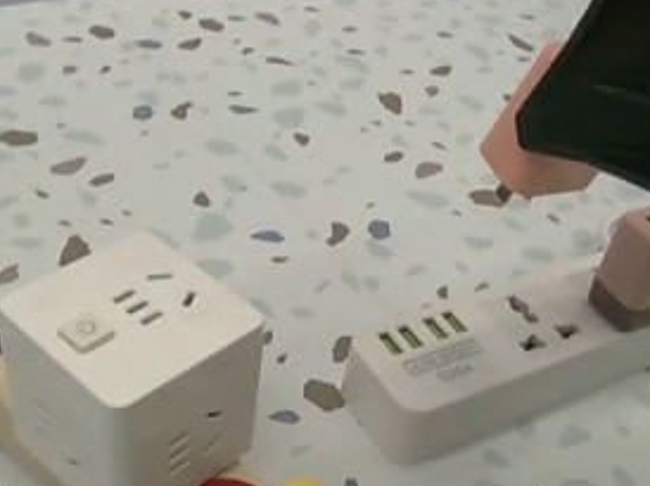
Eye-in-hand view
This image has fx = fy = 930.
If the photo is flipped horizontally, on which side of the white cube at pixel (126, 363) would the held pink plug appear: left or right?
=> left
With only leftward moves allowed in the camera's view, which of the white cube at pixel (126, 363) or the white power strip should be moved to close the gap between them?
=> the white power strip
